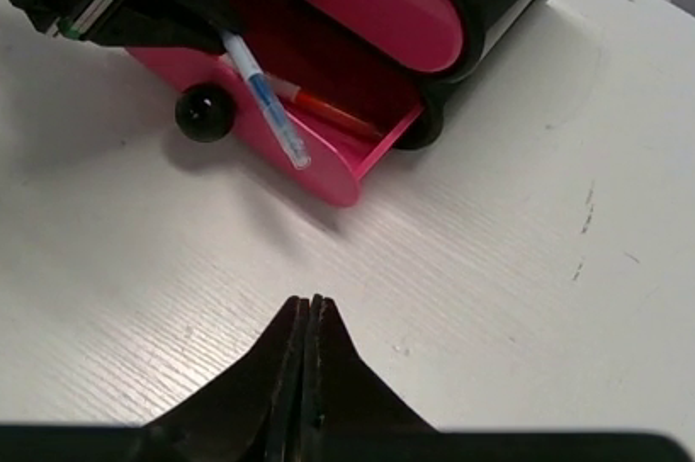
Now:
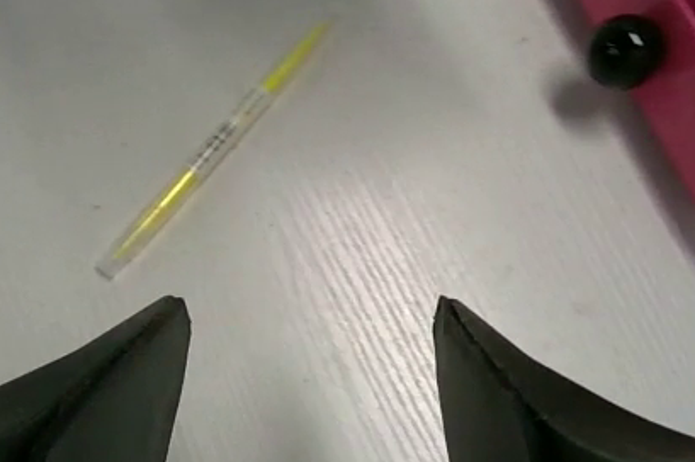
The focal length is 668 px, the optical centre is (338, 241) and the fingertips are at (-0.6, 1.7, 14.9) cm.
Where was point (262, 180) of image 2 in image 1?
out of view
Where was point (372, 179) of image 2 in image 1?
[41, 313]
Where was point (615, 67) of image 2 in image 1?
[202, 126]
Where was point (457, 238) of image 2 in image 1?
[135, 325]
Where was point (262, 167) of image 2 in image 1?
out of view
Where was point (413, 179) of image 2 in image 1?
[77, 293]
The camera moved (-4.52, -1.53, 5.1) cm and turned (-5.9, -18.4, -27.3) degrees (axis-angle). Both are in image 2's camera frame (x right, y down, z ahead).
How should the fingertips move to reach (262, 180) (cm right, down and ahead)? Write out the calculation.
In image 1: out of view, so can't triangulate
Depth by eye ~ 28.1 cm
Right of the camera = (x - centre x) * depth / focal length = (262 - 338) * 28.1 / 668 = -3.2 cm
Down from the camera = (y - centre y) * depth / focal length = (180 - 241) * 28.1 / 668 = -2.6 cm
Offset = (right, down, depth) - fingertips = (-3.2, -2.6, 28.1) - (-0.6, 1.7, 14.9) = (-2.6, -4.3, 13.2) cm
Would closing now pinch that exact spot? no
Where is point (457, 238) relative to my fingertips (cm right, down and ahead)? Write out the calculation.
In image 1: (135, 325)
Lens distortion: small
Corrected for the turn = (135, 325) rotated by (5.9, 18.4, 27.3) degrees = (349, 207)
Shift in x = 349 - 457 = -108 px
Pixels from centre = 349 - 338 = 11 px
Depth = (focal length * move right - pixels from centre * move ahead) / shift = (668 * (-4.52) - 11 * 5.1) / (-108) = (-3019.36 - 56.1) / (-108) = -3075.46 / (-108) = 28.5 cm
Right of the camera = (x - centre x) * depth / focal length = (457 - 338) * 28.5 / 668 = 5.1 cm
Down from the camera = (y - centre y) * depth / focal length = (238 - 241) * 28.5 / 668 = -0.1 cm
Offset = (right, down, depth) - fingertips = (5.1, -0.1, 28.5) - (-0.6, 1.7, 14.9) = (5.7, -1.8, 13.6) cm
Would closing now pinch that exact spot? no
